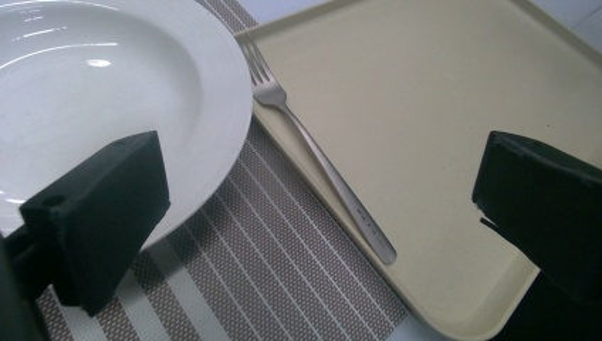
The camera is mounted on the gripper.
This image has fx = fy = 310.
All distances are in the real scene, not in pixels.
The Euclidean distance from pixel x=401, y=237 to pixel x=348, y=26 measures 20.2 centimeters.
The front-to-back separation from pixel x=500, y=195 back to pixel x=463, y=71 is 21.8 centimeters.
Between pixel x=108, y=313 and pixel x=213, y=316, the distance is 5.1 centimeters.
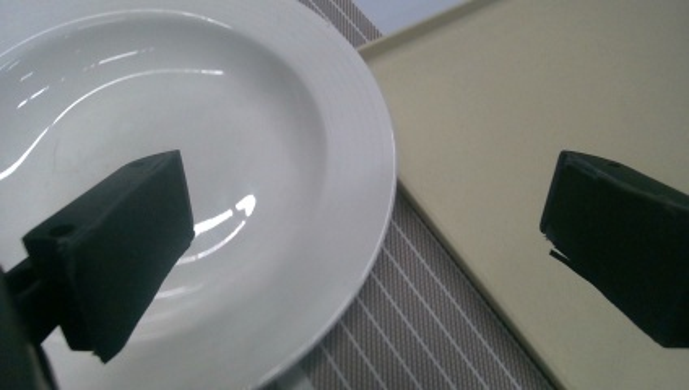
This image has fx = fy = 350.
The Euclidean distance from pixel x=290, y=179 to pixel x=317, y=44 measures 7.2 centimeters.
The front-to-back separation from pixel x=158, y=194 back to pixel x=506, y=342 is 9.4 centimeters.
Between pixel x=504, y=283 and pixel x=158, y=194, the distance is 16.4 centimeters.
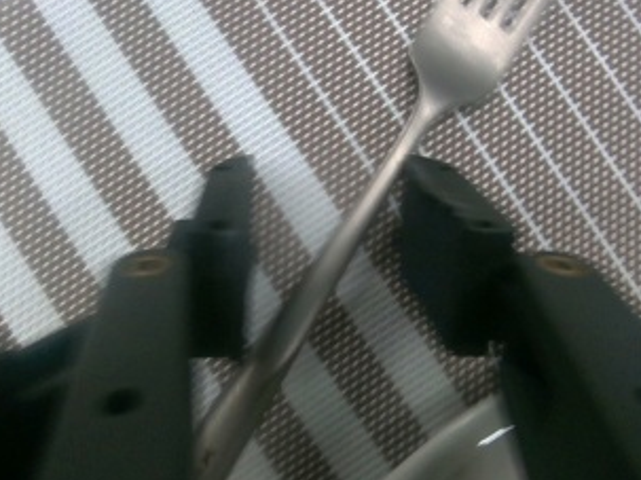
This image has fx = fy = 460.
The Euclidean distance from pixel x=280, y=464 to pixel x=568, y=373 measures 7.0 centimeters.
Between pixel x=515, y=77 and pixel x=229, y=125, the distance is 6.9 centimeters.
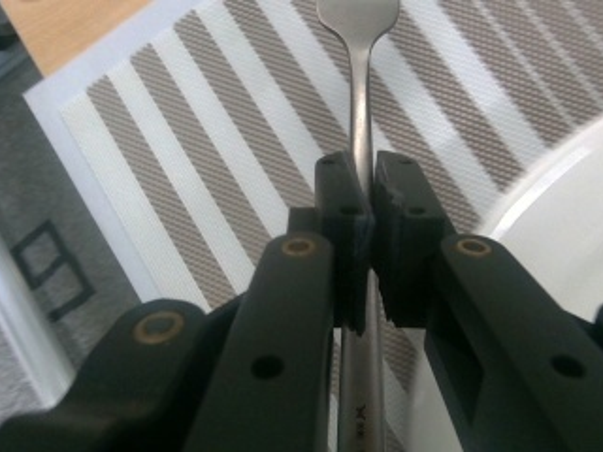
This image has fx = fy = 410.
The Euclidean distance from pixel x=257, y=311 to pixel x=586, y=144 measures 9.9 centimeters.
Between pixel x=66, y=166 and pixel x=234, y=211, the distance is 7.3 centimeters.
